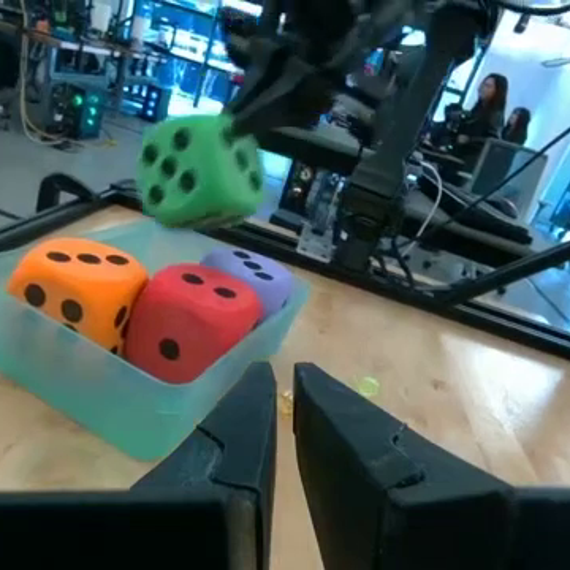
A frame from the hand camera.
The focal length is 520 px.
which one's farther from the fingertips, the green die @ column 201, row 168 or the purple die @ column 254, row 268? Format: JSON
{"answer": "purple die"}
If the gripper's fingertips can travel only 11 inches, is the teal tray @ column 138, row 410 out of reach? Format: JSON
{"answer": false}
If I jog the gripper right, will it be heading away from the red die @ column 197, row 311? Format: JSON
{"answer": true}
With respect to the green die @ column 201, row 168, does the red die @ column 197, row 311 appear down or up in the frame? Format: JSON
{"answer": "down"}
